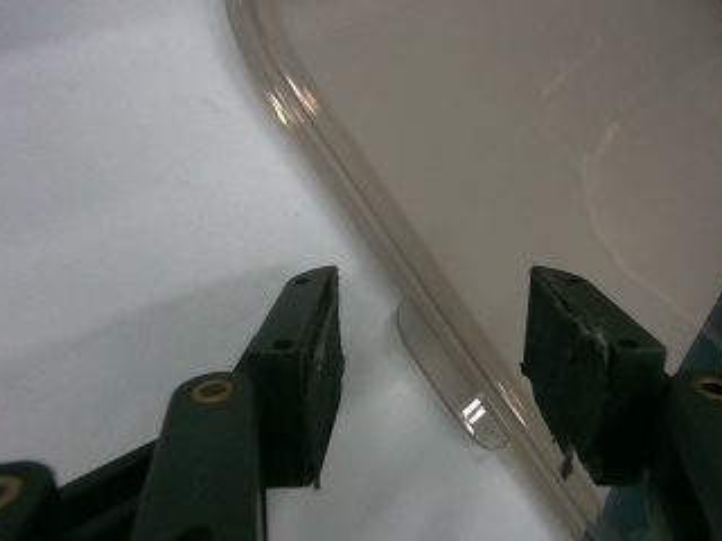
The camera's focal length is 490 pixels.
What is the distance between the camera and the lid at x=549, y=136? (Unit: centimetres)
Roughly 17.2 centimetres
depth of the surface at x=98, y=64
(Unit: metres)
Roughly 0.103 metres
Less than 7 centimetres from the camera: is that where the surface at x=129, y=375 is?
No
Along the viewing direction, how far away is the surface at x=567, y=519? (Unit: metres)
Roughly 0.126 metres
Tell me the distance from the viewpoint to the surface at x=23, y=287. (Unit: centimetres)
Roughly 8.8 centimetres
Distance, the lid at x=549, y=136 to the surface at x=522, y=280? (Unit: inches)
Roughly 2.4 inches
